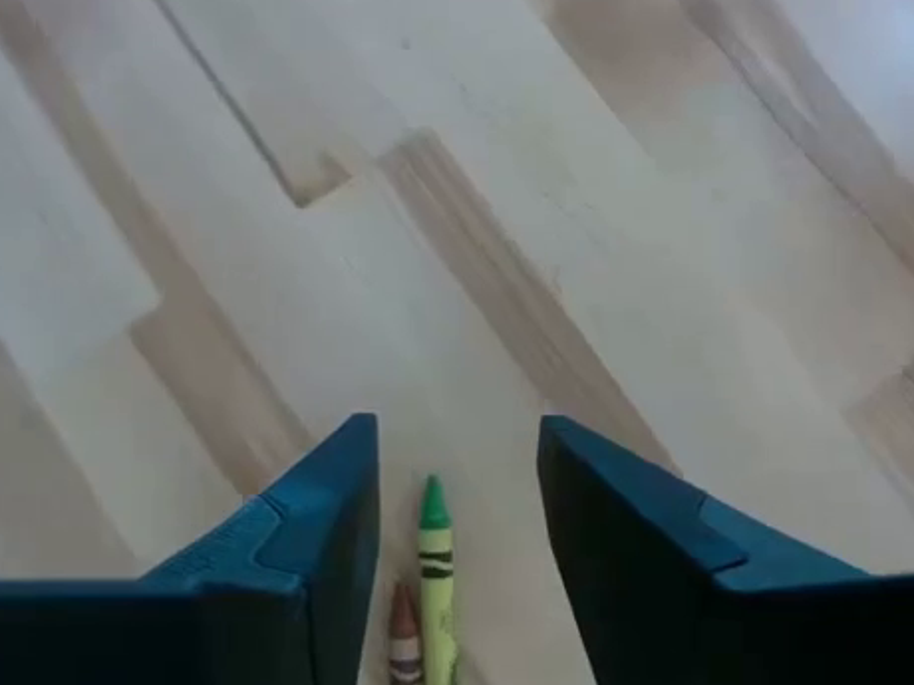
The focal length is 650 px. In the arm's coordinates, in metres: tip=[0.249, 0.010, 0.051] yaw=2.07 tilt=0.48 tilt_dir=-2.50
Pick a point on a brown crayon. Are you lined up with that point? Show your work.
Brown crayon: at (402, 642)
Where the gripper would land: (471, 437)
Error right in the picture: about -0.018 m
Error up in the picture: about -0.052 m
Picture right, in the arm's axes = (cos(yaw), sin(yaw)) = (cos(2.07), sin(2.07)) = (-0.479, 0.878)
Picture up, in the arm's axes = (-sin(yaw), cos(yaw)) = (-0.878, -0.479)
Move = error right * picture right + error up * picture up = -0.018 * (-0.479, 0.878) + (-0.052) * (-0.878, -0.479) = (0.054, 0.009) m
Target = tip + move = (0.249, 0.010) + (0.054, 0.009) = (0.303, 0.019) m
Length of the move = sqrt(0.054^2 + 0.009^2) = 0.055 m
Lined up (within 0.02 m)? 0.055 >= 0.02, so no
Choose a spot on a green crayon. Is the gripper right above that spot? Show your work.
Green crayon: at (436, 568)
Where the gripper would land: (471, 437)
Error right in the picture: about -0.010 m
Error up in the picture: about -0.032 m
Picture right, in the arm's axes = (cos(yaw), sin(yaw)) = (cos(2.07), sin(2.07)) = (-0.479, 0.878)
Picture up, in the arm's axes = (-sin(yaw), cos(yaw)) = (-0.878, -0.479)
Move = error right * picture right + error up * picture up = -0.010 * (-0.479, 0.878) + (-0.032) * (-0.878, -0.479) = (0.033, 0.007) m
Target = tip + move = (0.249, 0.010) + (0.033, 0.007) = (0.282, 0.017) m
Length of the move = sqrt(0.033^2 + 0.007^2) = 0.034 m
Lined up (within 0.02 m)? 0.034 >= 0.02, so no
